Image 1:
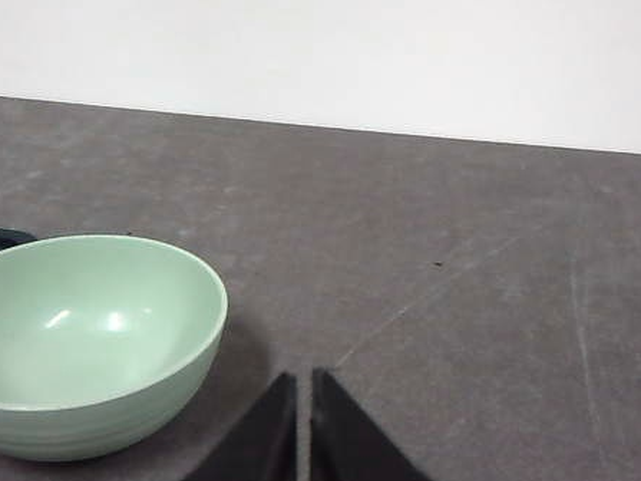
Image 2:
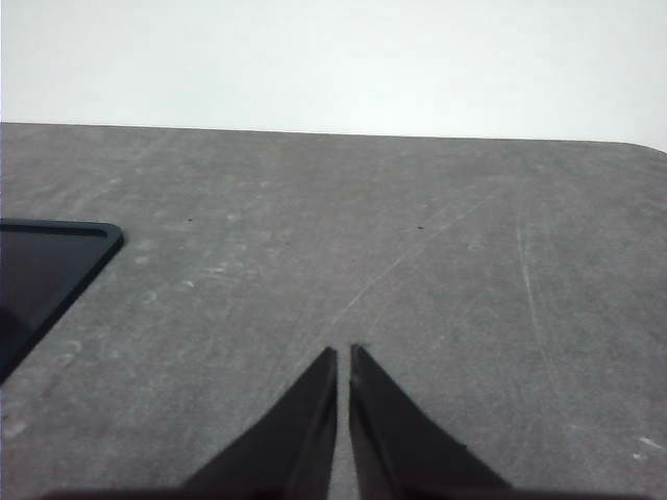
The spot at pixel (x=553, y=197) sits 53.1cm from the camera.
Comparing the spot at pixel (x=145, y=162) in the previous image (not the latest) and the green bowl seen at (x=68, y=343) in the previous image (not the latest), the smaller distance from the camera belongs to the green bowl seen at (x=68, y=343) in the previous image (not the latest).
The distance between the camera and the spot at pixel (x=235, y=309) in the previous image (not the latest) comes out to 40.1cm.
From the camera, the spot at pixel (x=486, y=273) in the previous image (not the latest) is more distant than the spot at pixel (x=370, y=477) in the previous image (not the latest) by 37.6cm.
